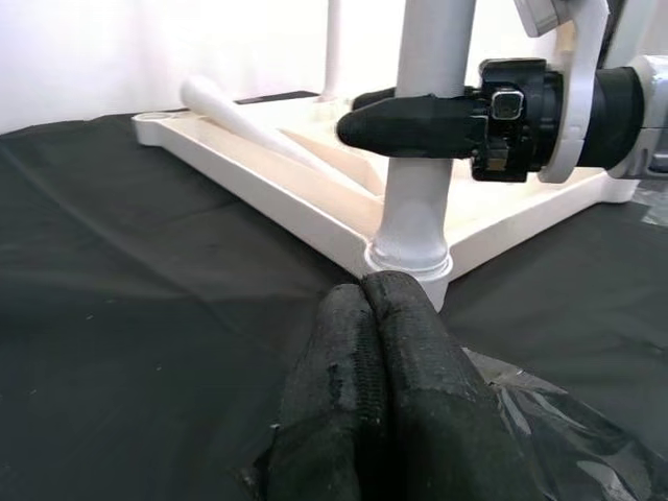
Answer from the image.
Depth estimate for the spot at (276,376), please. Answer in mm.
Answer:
242 mm
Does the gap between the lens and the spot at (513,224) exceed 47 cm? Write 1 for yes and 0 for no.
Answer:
0
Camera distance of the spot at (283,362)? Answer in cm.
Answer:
25.1 cm
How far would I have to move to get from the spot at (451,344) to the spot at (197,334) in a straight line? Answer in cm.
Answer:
23.0 cm
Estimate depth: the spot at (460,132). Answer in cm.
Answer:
20.4 cm
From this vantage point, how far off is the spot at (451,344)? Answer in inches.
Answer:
2.7 in
